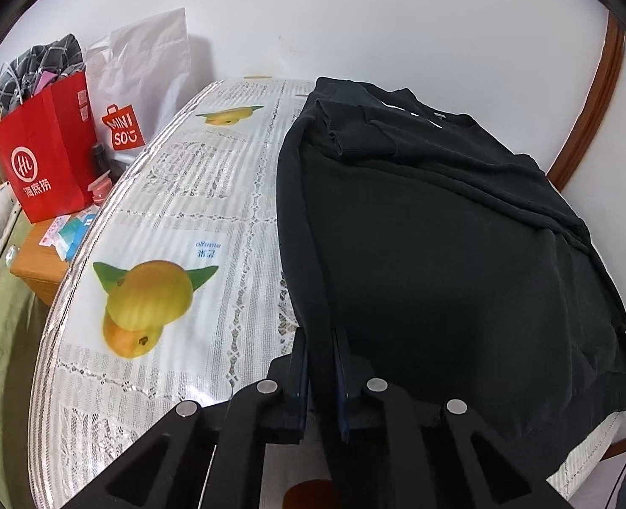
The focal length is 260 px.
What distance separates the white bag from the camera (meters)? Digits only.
0.297

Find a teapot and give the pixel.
Not in this picture

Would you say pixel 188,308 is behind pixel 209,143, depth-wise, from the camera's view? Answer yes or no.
No

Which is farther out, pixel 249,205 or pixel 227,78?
pixel 227,78

